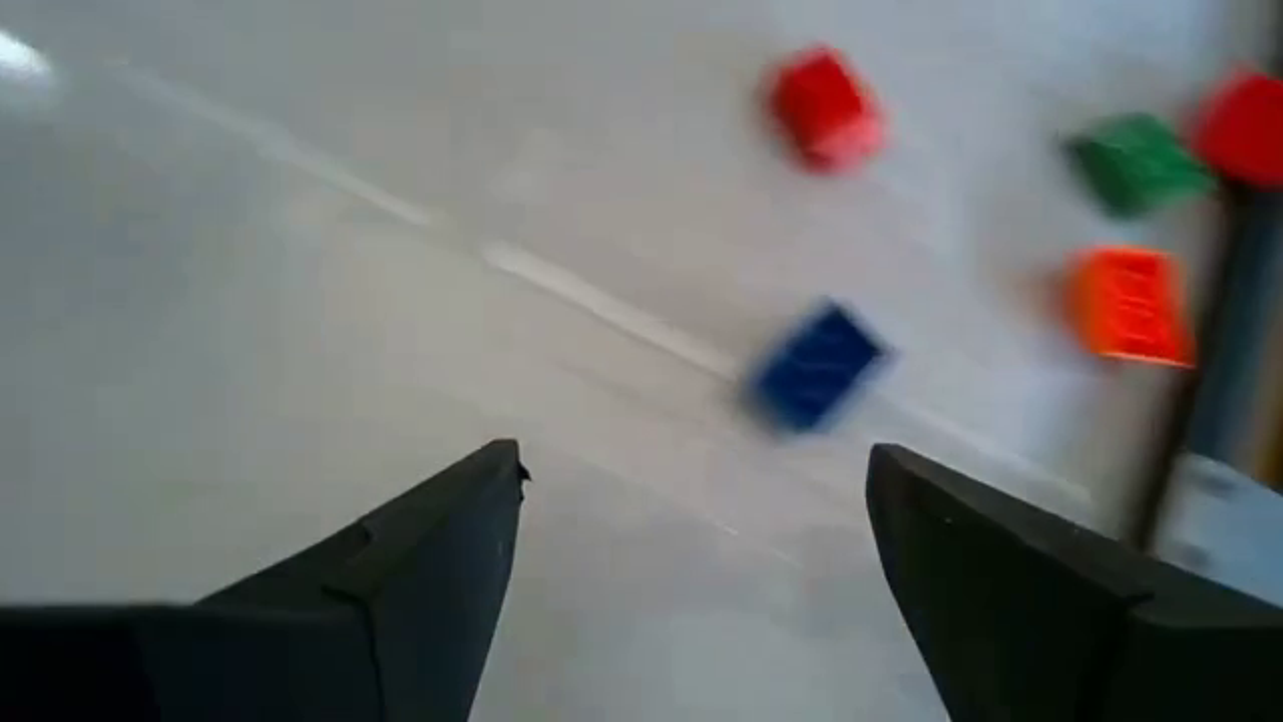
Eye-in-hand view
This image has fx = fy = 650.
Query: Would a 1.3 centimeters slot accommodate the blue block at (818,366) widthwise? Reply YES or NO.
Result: NO
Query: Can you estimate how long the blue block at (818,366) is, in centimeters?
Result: Somewhere around 5.5 centimeters.
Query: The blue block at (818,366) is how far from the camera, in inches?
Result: Approximately 9.9 inches.
